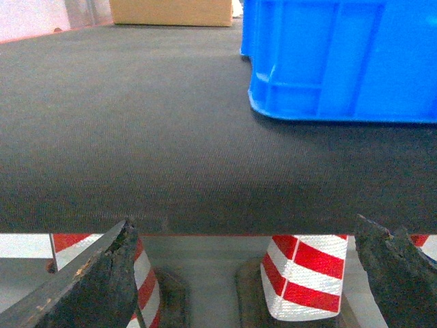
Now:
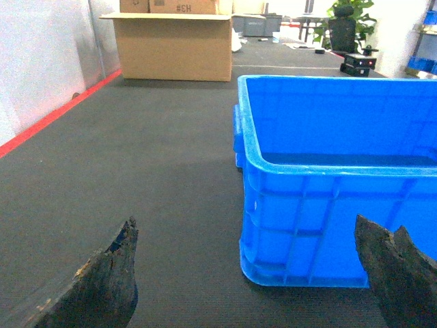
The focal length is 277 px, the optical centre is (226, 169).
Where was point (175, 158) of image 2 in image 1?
[167, 54]
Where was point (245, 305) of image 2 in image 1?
[262, 135]
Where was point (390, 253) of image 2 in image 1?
on the gripper
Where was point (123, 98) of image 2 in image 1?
[111, 30]
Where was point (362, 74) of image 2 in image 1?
hidden
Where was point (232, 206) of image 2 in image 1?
[238, 76]
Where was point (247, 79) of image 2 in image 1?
out of view
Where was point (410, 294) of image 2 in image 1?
on the gripper
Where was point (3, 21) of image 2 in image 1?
out of view
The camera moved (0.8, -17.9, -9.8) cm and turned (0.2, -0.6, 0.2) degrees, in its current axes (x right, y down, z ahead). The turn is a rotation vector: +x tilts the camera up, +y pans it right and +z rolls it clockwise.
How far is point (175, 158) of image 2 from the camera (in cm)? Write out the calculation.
Match in image 1: (167, 54)
Lens distortion: small
With the camera's turn undone = (167, 54) rotated by (-0.2, 0.6, -0.2) degrees = (170, 56)
Shift in y = 56 - 158 = -102 px
Pixels from centre = 56 - 169 = -113 px
Depth = (focal length × move down - pixels from centre × move ahead) / shift = (277 × (-17.9) - (-113) × (-9.8)) / (-102) = (-4958.3 - 1107.4) / (-102) = -6065.7 / (-102) = 59.5 cm
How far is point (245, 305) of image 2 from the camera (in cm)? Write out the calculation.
Match in image 1: (262, 135)
Lens distortion: small
With the camera's turn undone = (262, 135) rotated by (-0.2, 0.6, -0.2) degrees = (265, 136)
Shift in y = 136 - 305 = -169 px
Pixels from centre = 136 - 169 = -33 px
Depth = (focal length × move down - pixels from centre × move ahead) / shift = (277 × (-17.9) - (-33) × (-9.8)) / (-169) = (-4958.3 - 323.4) / (-169) = -5281.7 / (-169) = 31.3 cm
